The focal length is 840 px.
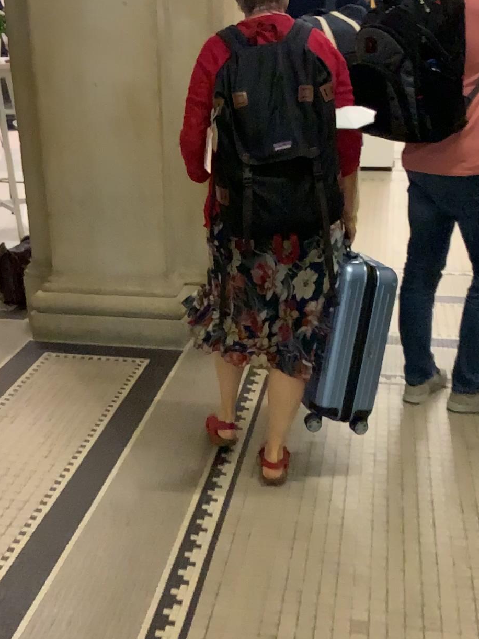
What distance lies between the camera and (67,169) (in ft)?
11.8

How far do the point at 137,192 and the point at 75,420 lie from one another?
107 centimetres

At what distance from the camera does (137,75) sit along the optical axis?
3444 millimetres

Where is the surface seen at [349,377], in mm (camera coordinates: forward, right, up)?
(2523, 331, -174)

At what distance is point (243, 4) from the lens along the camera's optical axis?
2.31 metres

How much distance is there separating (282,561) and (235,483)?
43 cm

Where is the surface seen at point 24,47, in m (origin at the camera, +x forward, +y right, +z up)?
(3.47, -0.88, 1.11)

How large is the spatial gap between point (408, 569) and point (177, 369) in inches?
61.6

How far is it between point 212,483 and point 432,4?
1618 mm

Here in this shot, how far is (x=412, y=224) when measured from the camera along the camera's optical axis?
10.0 feet

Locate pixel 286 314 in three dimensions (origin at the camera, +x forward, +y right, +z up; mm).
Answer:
(2425, 136, 14)

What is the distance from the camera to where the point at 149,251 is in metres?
3.71

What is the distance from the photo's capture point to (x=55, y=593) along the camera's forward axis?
7.12 ft

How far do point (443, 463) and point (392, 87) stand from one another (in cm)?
122

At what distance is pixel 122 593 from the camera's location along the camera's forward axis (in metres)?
2.17

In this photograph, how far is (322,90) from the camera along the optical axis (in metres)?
2.19

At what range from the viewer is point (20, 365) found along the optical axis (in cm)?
360
